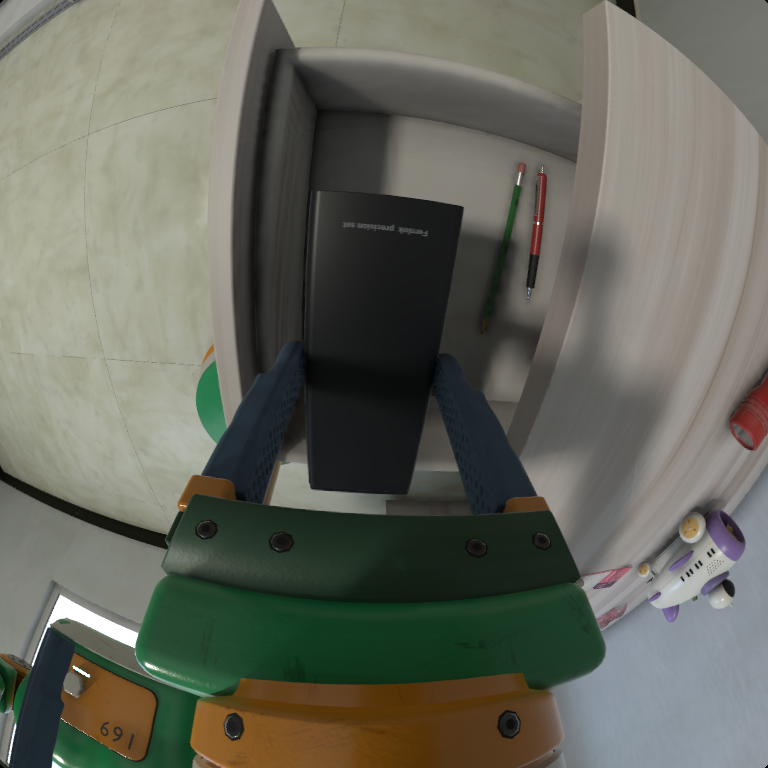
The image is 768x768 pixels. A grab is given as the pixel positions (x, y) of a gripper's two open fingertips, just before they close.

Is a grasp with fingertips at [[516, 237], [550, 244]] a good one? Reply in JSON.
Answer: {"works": true}

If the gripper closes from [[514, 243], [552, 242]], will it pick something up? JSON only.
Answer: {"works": true}

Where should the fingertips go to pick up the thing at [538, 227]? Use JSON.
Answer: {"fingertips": [[521, 230], [547, 234]]}

